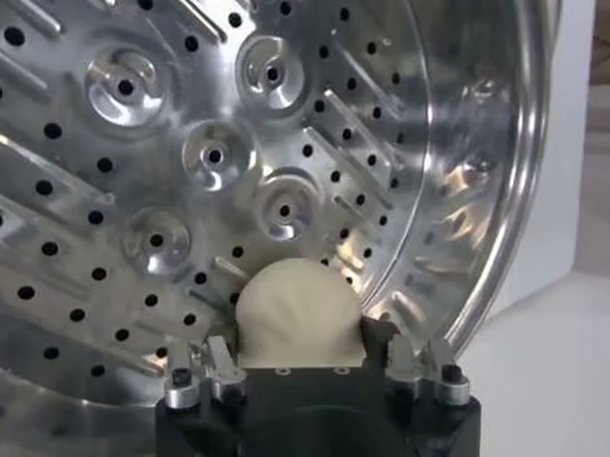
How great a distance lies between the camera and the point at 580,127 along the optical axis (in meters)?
0.596

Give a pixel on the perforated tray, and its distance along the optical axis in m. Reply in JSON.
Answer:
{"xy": [133, 186], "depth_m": 0.194}

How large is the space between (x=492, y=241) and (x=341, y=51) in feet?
0.440

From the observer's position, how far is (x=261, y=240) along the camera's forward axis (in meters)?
0.232

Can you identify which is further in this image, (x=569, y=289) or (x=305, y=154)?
(x=569, y=289)

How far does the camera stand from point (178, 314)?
21.9 cm

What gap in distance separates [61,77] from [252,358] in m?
0.169

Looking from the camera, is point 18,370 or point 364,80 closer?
point 18,370

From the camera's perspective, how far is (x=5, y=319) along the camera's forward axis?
17.9cm

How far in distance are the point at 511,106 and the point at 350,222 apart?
0.107 metres

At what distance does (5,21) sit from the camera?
154mm

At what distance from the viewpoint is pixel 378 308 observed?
27.6cm

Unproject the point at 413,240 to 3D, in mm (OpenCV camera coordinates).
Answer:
(71, 8, 273)

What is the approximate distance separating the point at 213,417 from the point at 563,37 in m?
0.616

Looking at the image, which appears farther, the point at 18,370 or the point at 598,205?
the point at 598,205

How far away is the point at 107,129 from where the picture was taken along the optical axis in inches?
7.16

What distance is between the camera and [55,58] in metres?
0.165

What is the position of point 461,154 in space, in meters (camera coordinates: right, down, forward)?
(0.093, -0.044, 0.250)

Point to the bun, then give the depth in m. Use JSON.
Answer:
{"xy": [297, 313], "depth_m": 0.234}
